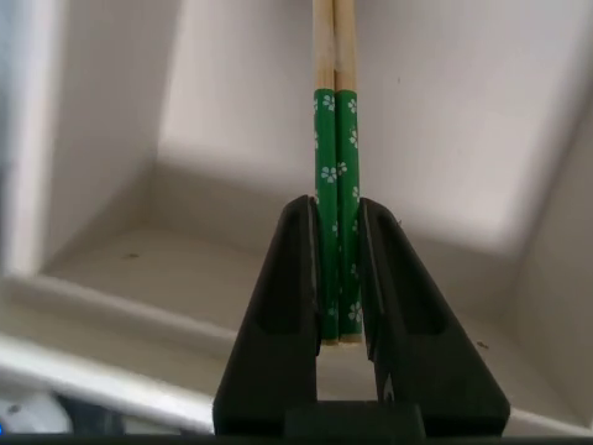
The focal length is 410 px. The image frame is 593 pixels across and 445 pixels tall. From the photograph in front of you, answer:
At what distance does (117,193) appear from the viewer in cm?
30.3

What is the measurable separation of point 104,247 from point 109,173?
5.3 cm

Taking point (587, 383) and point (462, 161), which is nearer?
point (587, 383)

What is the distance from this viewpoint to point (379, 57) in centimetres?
29.0

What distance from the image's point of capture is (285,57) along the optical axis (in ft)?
0.985

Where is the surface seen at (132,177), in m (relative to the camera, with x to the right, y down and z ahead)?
(-0.126, -0.035, 0.315)

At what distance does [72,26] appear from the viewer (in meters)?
0.217

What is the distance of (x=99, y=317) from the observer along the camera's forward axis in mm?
230

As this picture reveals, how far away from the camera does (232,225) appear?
34.7 cm

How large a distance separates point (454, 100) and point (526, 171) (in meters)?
0.077

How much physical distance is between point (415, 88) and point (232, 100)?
5.47 inches

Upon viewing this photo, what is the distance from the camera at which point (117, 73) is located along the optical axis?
0.868 ft

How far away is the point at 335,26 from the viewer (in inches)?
5.44

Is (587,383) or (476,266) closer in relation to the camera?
(587,383)

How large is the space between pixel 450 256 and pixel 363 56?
0.566 ft

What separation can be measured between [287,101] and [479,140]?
147 mm

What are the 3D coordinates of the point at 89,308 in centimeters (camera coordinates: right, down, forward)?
(-11.8, 4.9, 23.3)

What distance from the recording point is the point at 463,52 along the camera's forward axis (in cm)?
27.9

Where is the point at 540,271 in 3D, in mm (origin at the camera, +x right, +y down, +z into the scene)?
(168, 34, 274)

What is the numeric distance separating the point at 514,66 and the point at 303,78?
0.487 feet
